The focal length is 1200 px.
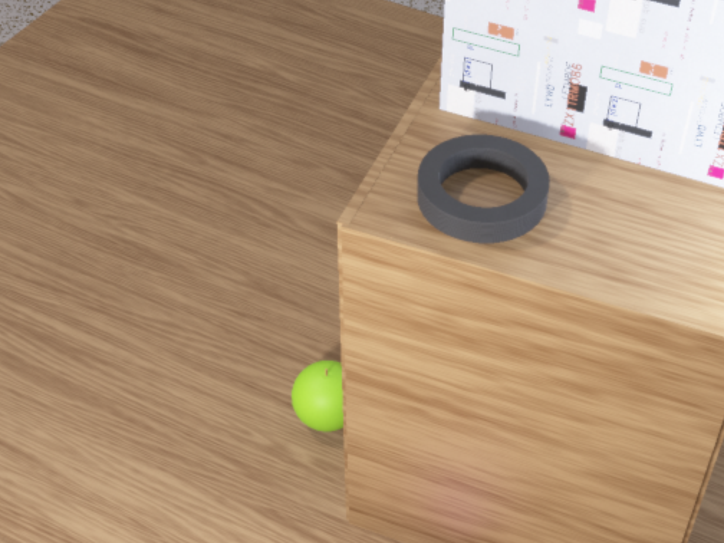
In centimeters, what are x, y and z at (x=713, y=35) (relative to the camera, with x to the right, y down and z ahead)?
(27.9, -18.8, 93.8)

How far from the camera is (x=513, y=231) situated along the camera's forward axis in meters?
0.99

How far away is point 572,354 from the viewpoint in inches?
39.32

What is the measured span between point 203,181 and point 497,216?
82.6 centimetres

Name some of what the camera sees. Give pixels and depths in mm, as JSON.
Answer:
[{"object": "box", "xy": [619, 45], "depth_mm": 981}]

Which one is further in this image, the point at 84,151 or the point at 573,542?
the point at 84,151

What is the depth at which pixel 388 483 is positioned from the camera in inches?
49.08

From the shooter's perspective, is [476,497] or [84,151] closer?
[476,497]

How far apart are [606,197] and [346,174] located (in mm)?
749

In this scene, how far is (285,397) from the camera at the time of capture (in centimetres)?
145.6

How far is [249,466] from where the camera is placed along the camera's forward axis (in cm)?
138.8

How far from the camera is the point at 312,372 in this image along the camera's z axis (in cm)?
138.7

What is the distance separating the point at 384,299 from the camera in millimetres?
1047

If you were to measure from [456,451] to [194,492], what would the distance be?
0.35 meters

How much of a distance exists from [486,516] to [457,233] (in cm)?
36.5

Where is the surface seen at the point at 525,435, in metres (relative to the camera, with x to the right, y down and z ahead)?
(0.150, 0.151, 1.101)

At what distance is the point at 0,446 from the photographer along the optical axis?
4.633 ft
